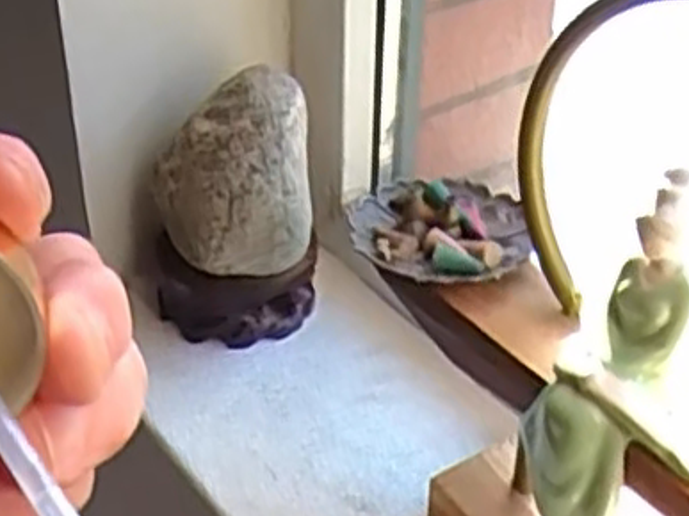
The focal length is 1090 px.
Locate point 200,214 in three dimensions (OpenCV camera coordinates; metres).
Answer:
(-0.073, -0.022, 0.546)

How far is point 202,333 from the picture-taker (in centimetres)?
59.0

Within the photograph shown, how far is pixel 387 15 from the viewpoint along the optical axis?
0.617 meters

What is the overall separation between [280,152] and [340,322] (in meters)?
0.132

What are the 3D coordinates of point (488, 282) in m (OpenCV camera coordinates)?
(0.059, 0.010, 0.453)

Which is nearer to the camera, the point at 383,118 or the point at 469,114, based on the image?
the point at 383,118

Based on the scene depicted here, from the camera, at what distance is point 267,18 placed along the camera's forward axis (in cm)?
59.1

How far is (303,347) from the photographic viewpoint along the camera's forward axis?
1.984ft

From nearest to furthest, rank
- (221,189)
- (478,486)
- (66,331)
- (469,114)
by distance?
(66,331) → (478,486) → (221,189) → (469,114)

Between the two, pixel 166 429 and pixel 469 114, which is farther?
pixel 469 114

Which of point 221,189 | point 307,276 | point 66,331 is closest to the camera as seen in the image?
point 66,331

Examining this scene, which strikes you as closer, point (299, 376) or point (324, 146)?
point (299, 376)

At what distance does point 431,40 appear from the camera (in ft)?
2.179

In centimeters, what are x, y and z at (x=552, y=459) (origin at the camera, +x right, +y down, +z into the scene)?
(7.7, 7.5, 40.8)

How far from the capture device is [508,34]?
69.1cm

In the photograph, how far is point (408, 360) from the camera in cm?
59.5

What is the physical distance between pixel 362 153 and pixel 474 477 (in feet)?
0.725

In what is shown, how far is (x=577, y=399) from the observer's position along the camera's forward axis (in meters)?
0.392

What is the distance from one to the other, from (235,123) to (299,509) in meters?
0.193

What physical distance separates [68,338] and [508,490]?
375 millimetres

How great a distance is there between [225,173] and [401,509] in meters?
0.184

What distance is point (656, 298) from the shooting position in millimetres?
380

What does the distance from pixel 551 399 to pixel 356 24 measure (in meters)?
0.293
